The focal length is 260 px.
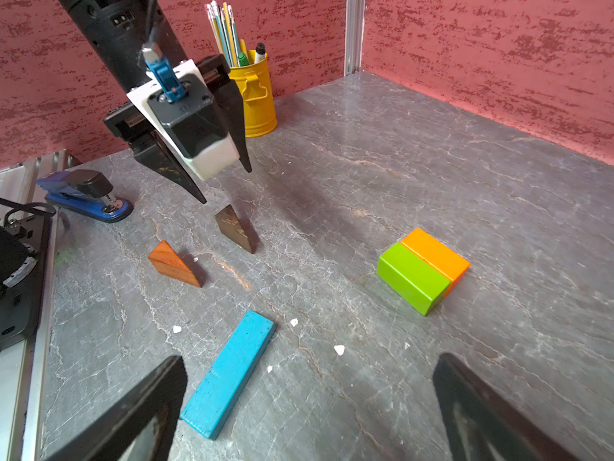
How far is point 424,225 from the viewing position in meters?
0.32

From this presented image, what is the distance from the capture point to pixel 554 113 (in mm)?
425

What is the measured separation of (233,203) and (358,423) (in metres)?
0.28

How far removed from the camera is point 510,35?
429mm

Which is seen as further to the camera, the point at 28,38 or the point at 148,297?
the point at 28,38

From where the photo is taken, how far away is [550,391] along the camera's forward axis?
8.02 inches

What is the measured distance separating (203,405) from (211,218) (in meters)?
0.22

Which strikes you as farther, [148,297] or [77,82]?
[77,82]

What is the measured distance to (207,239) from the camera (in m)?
0.33

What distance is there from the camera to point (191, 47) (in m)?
0.53

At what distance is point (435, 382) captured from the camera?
9.9 cm

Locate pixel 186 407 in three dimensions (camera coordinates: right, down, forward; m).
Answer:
(-0.092, 0.126, 0.199)

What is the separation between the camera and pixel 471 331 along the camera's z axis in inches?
9.32

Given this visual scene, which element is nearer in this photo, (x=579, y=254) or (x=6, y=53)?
(x=579, y=254)

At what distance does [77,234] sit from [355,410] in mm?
403

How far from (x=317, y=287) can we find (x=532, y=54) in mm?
499

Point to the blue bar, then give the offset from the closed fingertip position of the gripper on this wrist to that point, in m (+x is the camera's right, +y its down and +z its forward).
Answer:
(230, 371), offset (-0.063, 0.058, 0.118)

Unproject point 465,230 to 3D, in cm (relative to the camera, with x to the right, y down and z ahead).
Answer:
(19.2, -0.1, 31.4)

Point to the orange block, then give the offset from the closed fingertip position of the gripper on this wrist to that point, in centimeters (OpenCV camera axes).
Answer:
(436, 252), offset (12.8, -2.9, 16.3)
